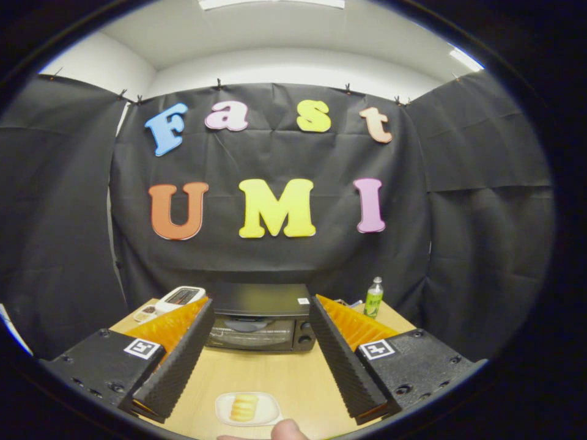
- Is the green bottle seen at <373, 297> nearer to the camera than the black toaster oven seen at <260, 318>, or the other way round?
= black toaster oven
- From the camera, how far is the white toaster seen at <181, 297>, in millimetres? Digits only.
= 530
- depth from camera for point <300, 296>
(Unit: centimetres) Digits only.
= 57.5
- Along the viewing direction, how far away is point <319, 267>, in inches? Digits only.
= 34.8
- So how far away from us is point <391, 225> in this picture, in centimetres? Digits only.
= 98.6
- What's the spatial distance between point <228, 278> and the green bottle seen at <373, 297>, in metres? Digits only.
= 0.624
